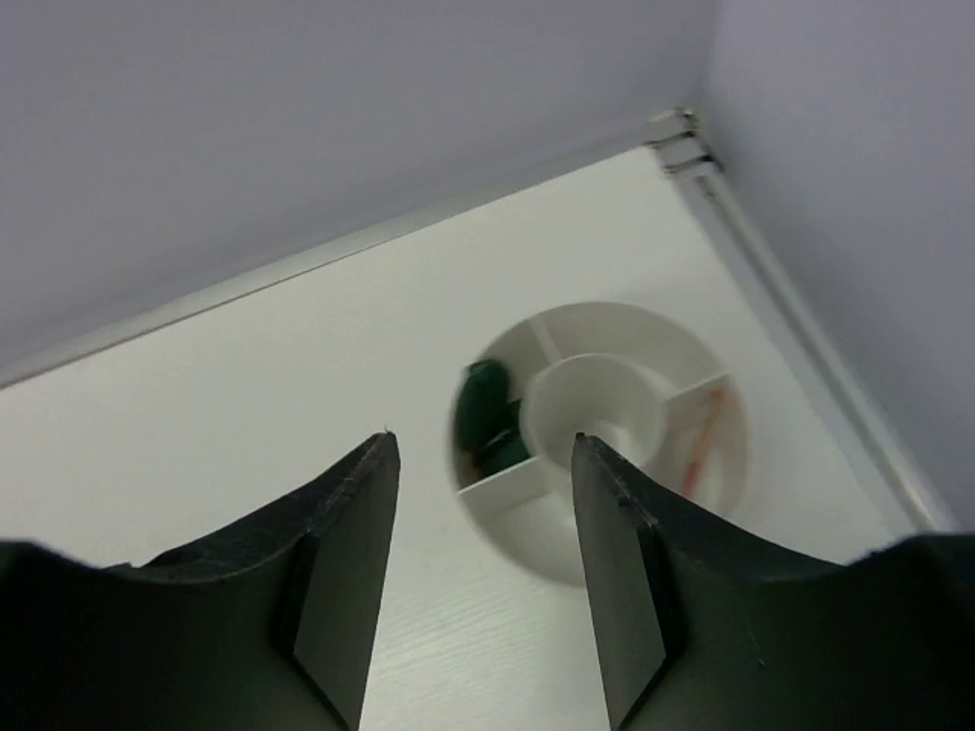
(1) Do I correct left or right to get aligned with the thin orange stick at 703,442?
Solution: right
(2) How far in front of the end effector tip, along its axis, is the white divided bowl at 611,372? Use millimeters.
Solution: around 102 mm
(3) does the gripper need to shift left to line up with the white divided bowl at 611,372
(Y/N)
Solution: N
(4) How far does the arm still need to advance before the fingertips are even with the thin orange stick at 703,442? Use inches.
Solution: around 3.6 in
